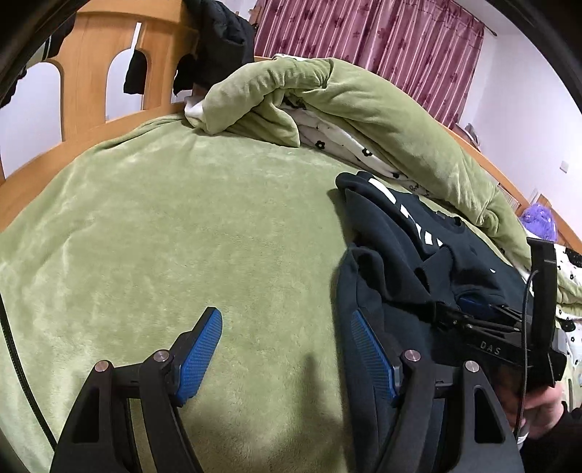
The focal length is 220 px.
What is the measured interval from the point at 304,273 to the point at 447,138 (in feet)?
2.005

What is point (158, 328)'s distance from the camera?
0.435 ft

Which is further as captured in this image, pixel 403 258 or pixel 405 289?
pixel 403 258

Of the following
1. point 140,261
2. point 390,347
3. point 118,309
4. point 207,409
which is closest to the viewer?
point 390,347

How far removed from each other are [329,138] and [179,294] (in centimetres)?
51.2

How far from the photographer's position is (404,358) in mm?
71

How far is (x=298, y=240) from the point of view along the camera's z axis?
24.2 centimetres

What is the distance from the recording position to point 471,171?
1.588 ft

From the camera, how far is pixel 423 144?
0.420 meters

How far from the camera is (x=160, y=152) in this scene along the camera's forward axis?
0.329 m

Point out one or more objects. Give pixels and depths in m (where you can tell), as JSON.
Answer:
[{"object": "sweatshirt", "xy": [382, 237], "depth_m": 0.224}, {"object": "green blanket", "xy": [163, 226], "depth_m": 0.207}, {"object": "rolled green quilt", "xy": [363, 98], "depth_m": 0.400}, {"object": "wooden bed rail", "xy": [91, 54]}]

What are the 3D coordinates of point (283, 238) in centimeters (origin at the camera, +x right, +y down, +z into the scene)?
(-0.4, -1.6, 23.8)

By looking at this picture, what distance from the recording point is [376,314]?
0.180m

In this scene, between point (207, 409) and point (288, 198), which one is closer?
point (207, 409)

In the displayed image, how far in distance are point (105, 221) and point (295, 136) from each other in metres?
0.448

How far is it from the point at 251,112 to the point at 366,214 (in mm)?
401

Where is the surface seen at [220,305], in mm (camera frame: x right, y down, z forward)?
(-51, 39, 162)

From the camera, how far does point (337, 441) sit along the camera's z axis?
0.104 metres
